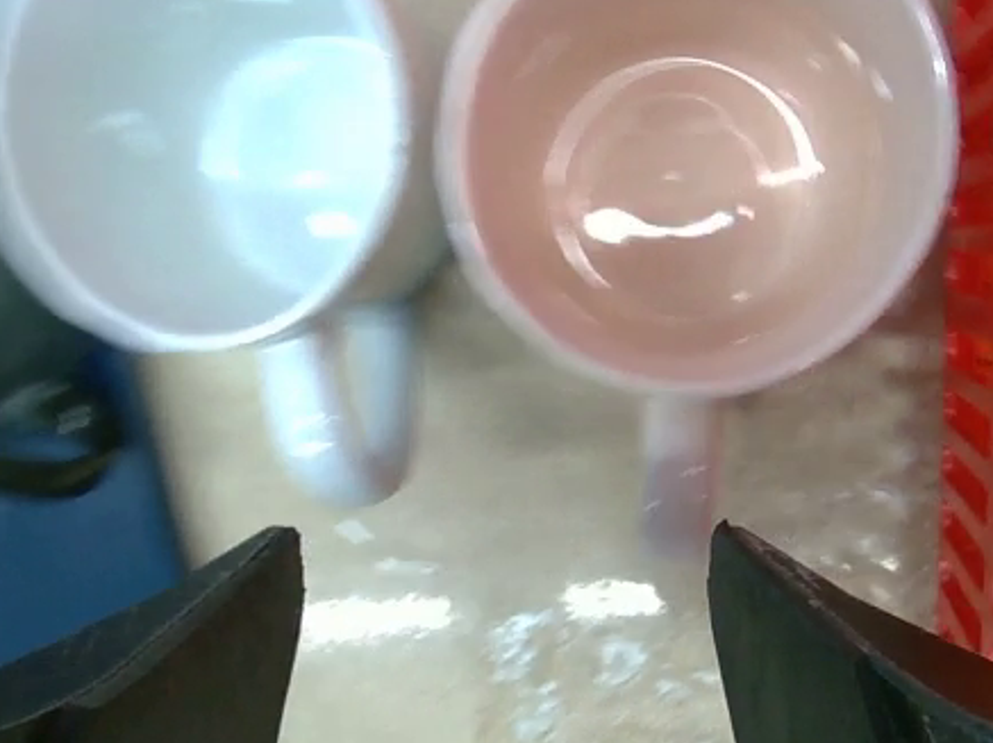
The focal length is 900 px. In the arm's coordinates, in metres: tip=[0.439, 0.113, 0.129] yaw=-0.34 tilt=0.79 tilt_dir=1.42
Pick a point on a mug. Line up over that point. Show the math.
Mug: pixel (698, 151)
Spot straight below the gripper: (577, 463)
Error right in the image: about 0.033 m
Error up in the image: about 0.085 m
Image right, in the arm's axes = (cos(yaw), sin(yaw)) = (cos(-0.34), sin(-0.34)) = (0.943, -0.333)
Image up, in the arm's axes = (-sin(yaw), cos(yaw)) = (0.333, 0.943)
Move = error right * image right + error up * image up = 0.033 * (0.943, -0.333) + 0.085 * (0.333, 0.943) = (0.059, 0.069) m
Goal = tip + move = (0.439, 0.113) + (0.059, 0.069) = (0.498, 0.182) m
Distance to move = sqrt(0.059^2 + 0.069^2) = 0.091 m
Lined up before moving (within 0.02 m)? 0.091 >= 0.02, so no
